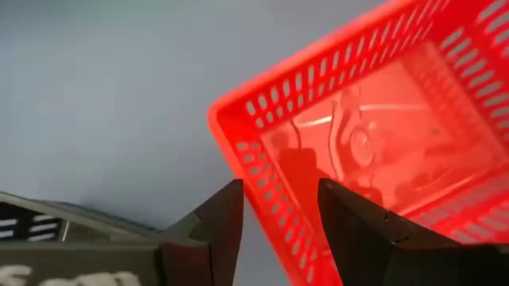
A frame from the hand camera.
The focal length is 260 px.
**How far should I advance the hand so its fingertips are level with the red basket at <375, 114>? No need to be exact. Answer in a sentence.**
I'd say 7 cm.

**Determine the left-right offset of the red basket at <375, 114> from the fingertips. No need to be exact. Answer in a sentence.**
It comes to 7 cm right.

